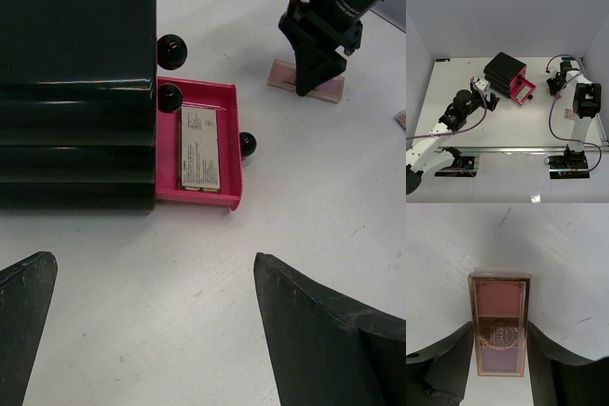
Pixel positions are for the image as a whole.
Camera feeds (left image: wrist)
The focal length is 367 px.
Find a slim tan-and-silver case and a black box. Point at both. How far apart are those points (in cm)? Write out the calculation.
Slim tan-and-silver case: at (201, 147), depth ~ 44.6 cm
Black box: at (34, 77), depth ~ 27.3 cm
Gap across the image ~ 14.3 cm
Depth gap = 44.6 - 27.3 = 17.3 cm
Total distance = sqrt(gap across the image**2 + depth gap**2) = sqrt(14.3**2 + 17.3**2) = 22.4 cm
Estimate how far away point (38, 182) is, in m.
0.361
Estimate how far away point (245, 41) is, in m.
0.567
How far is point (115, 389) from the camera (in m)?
0.346
